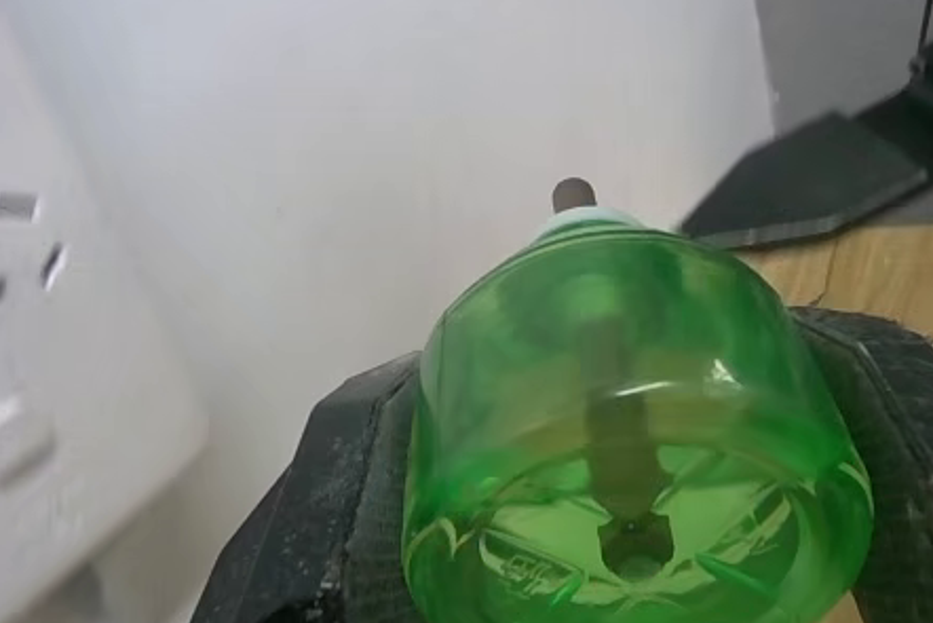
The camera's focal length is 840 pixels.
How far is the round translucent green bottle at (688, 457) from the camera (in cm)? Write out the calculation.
True span ≈ 4.1 cm
Edge pixels: (414, 432), (864, 473)
Span in the image = √((864 − 414)² + (473 − 432)²) = 452 px
Depth = focal length × true span ÷ span in the image = 840 × 4.1 ÷ 452 = 7.6 cm
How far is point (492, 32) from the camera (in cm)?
36.9
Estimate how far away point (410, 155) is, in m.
0.32
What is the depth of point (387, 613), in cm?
7.0
